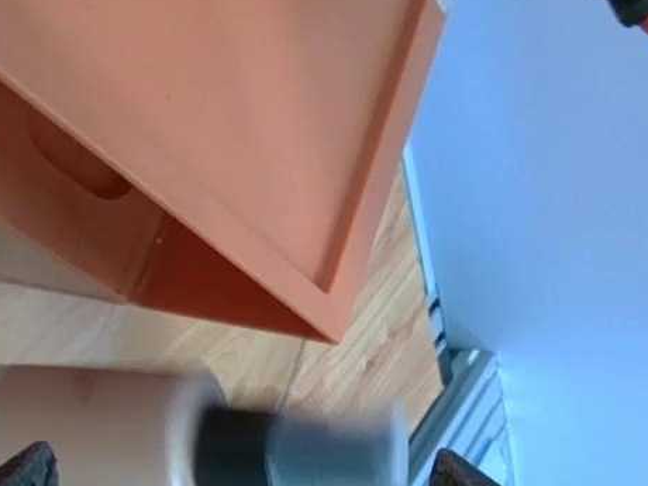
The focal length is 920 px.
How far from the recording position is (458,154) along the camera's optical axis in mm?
625

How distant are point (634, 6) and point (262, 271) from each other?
0.086 metres

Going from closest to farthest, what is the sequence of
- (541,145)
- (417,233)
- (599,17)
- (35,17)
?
1. (35,17)
2. (599,17)
3. (541,145)
4. (417,233)

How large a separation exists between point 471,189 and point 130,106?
0.495 metres

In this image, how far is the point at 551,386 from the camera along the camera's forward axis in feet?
2.342

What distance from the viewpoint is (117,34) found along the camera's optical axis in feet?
0.518

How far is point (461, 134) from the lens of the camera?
2.014 feet

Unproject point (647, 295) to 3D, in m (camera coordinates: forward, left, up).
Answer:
(0.625, -0.212, -0.036)

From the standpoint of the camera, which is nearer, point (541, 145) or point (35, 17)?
point (35, 17)

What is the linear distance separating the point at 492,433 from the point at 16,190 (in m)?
0.583

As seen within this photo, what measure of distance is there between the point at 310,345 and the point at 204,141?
12.85 inches

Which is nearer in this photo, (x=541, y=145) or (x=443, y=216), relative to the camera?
(x=541, y=145)

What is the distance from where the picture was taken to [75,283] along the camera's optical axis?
0.259 m

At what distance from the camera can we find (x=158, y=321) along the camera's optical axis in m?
0.389

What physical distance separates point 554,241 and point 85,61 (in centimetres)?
52.4

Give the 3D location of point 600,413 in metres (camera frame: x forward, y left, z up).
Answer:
(0.705, -0.209, -0.131)

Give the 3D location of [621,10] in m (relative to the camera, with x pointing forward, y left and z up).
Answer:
(0.172, -0.052, 0.040)

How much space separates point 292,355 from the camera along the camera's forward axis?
1.585 ft

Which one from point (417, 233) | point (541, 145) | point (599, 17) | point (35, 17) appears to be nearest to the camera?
point (35, 17)

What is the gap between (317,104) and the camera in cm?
21.3

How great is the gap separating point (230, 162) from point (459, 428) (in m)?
0.533

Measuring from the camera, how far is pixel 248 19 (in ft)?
0.623
